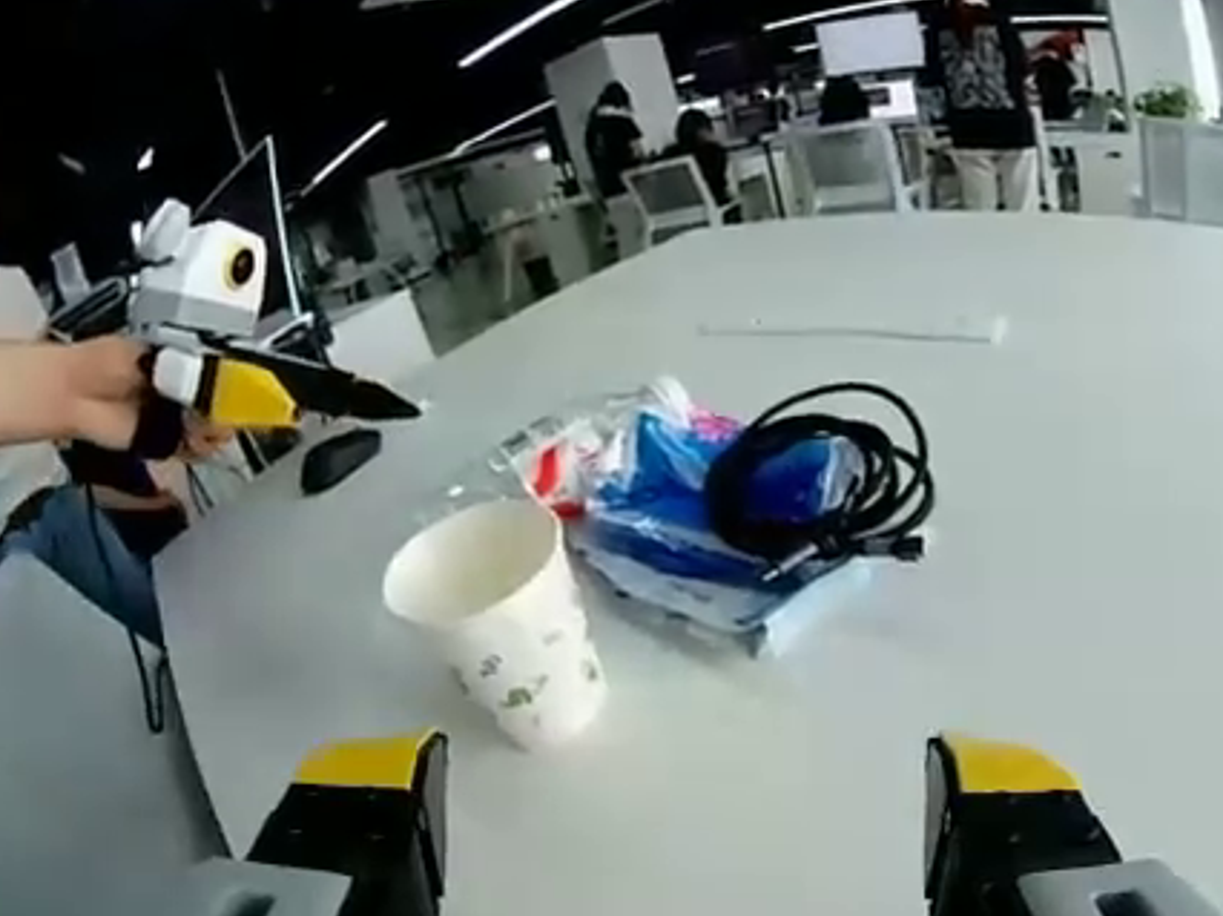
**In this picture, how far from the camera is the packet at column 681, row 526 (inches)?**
About 11.6 in.

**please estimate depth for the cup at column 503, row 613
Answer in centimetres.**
About 18.1 cm.

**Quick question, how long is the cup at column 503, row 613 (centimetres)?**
About 9.8 cm.

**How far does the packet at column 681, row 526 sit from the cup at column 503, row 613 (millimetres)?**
About 128 mm.

